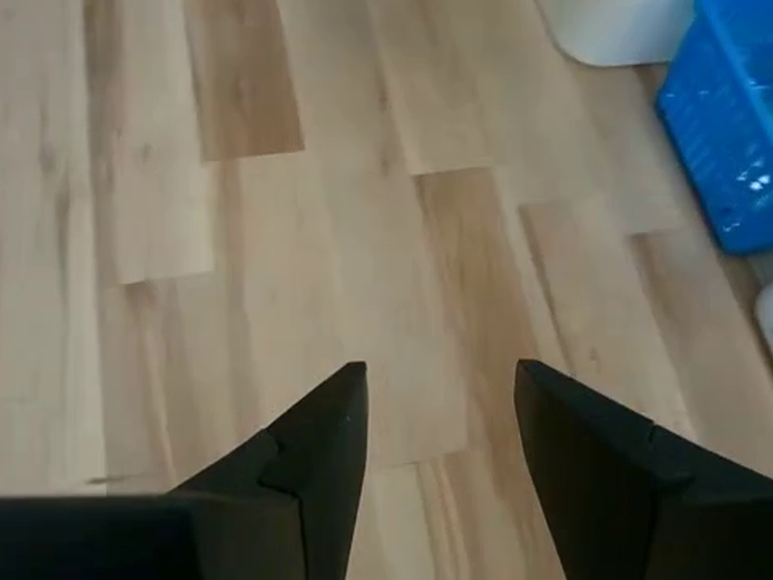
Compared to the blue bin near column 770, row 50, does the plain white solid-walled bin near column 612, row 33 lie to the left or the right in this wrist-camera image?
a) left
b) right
a) left
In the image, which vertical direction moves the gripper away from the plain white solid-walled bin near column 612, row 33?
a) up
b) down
b) down
